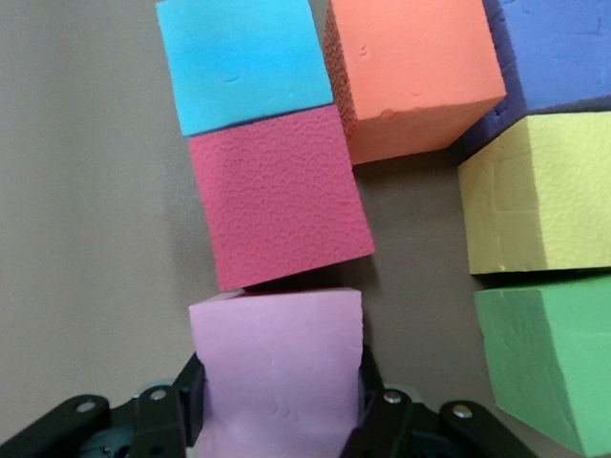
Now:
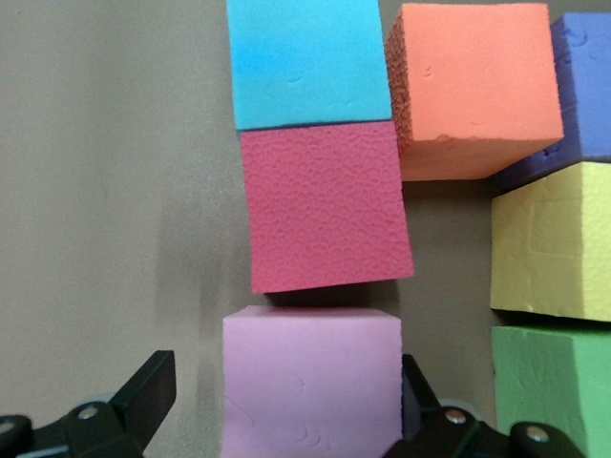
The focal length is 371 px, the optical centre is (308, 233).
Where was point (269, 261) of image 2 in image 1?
[232, 259]
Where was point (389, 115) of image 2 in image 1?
[330, 99]
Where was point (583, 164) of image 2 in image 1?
[528, 118]
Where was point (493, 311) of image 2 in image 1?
[473, 277]
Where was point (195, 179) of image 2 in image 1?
[163, 191]
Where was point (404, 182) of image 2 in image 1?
[368, 163]
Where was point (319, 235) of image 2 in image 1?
[277, 226]
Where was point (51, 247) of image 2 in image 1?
[33, 277]
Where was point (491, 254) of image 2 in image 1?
[463, 221]
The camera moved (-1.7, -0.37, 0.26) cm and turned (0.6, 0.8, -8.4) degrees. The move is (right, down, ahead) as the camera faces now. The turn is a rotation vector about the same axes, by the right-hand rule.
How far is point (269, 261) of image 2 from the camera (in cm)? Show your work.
Same point in image 1: (232, 259)
Lens distortion: small
Without the rotation = (232, 259) rotated by (-0.6, -0.8, 8.4) degrees = (223, 251)
Parallax in x = 223 - 269 = -46 px
Pixels from centre = 223 - 308 = -85 px
Depth = (focal length * move right - pixels from centre * move ahead) / parallax = (371 * (-1.7) - (-85) * 0.26) / (-46) = (-630.7 - (-22.1)) / (-46) = -608.6 / (-46) = 13.2 cm
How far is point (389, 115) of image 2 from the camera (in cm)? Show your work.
Same point in image 1: (330, 99)
Lens distortion: small
Without the rotation = (330, 99) rotated by (-0.6, -0.8, 8.4) degrees = (344, 108)
Parallax in x = 344 - 389 = -45 px
Pixels from centre = 344 - 308 = 36 px
Depth = (focal length * move right - pixels from centre * move ahead) / parallax = (371 * (-1.7) - 36 * 0.26) / (-45) = (-630.7 - 9.36) / (-45) = -640.06 / (-45) = 14.2 cm
